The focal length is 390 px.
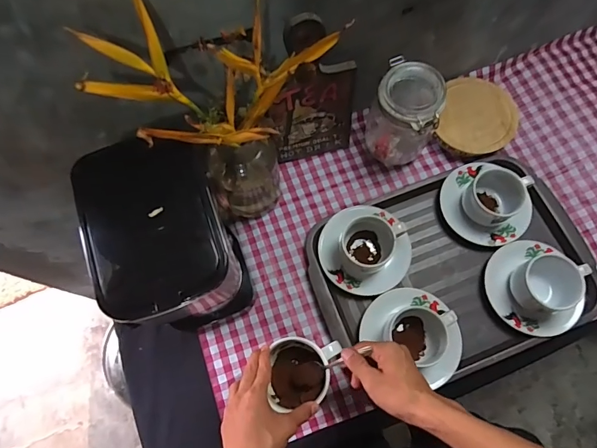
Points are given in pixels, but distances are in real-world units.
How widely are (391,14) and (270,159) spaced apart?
25.7 centimetres

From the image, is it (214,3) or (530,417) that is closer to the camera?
(214,3)

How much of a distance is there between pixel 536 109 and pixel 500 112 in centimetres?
7.4

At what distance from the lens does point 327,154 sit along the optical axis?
0.70 metres

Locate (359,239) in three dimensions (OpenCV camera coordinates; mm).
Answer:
(100, 25, 637)

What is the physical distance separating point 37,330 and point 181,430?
3.091 feet

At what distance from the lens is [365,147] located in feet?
2.31

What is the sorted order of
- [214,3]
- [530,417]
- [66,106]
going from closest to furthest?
[214,3], [66,106], [530,417]

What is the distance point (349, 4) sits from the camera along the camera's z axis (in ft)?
1.62

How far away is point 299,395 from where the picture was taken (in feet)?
1.73

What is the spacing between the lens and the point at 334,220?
64.9 cm

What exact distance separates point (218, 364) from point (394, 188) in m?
0.41

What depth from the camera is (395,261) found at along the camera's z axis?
2.064 feet

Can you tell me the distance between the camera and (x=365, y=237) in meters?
0.64

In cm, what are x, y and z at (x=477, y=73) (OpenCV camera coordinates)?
(33.1, -27.6, 71.5)

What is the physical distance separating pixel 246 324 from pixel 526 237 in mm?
471

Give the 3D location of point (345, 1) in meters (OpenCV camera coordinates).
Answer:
(0.059, -0.278, 0.489)

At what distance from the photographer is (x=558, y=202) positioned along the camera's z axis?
0.65 meters

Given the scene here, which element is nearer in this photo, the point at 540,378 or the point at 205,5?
the point at 205,5

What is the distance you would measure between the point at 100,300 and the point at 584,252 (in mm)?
695

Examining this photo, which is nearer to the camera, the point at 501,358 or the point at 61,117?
the point at 61,117

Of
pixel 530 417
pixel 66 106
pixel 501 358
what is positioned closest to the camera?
pixel 66 106

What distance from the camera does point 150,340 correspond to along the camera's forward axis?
604mm
